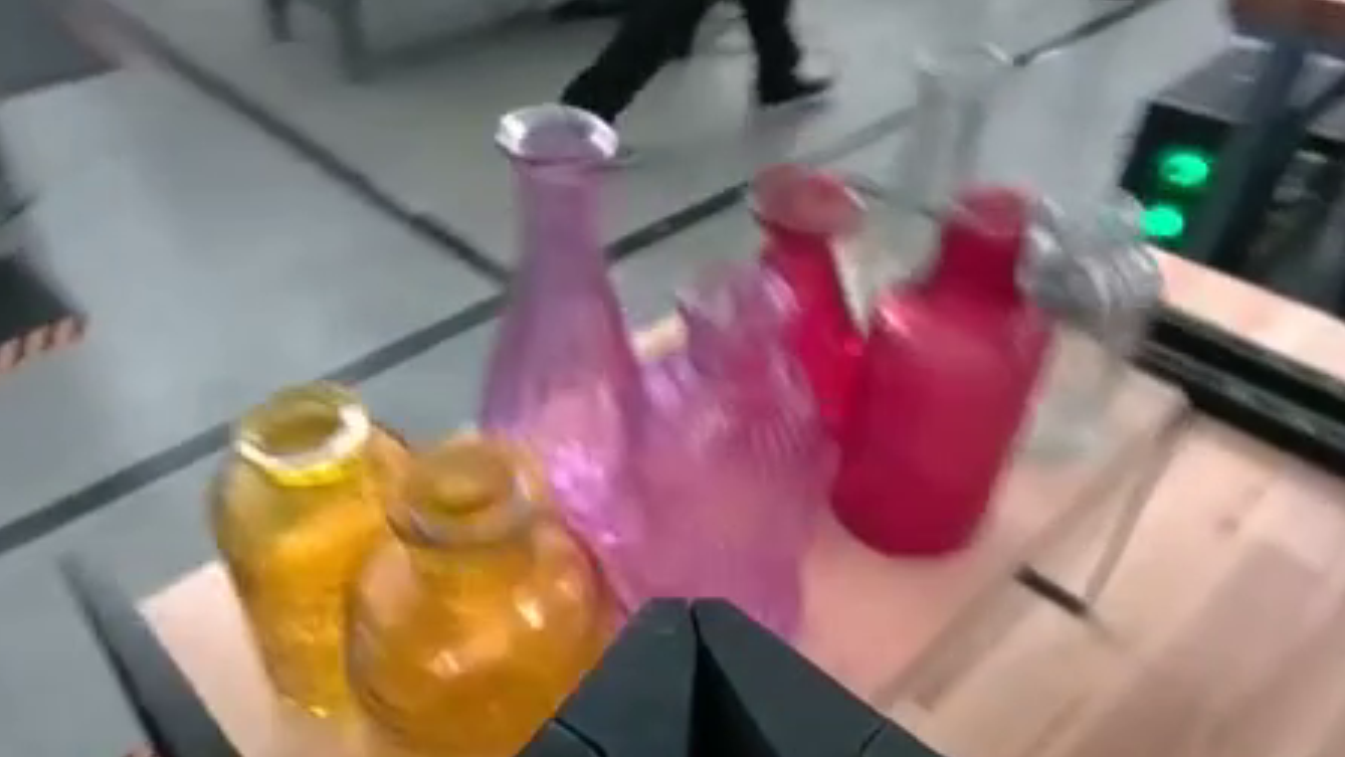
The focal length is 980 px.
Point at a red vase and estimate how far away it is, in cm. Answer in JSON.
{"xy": [960, 333], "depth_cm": 29.9}
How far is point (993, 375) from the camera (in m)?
0.299
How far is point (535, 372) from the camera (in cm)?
30.8
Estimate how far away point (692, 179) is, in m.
2.772
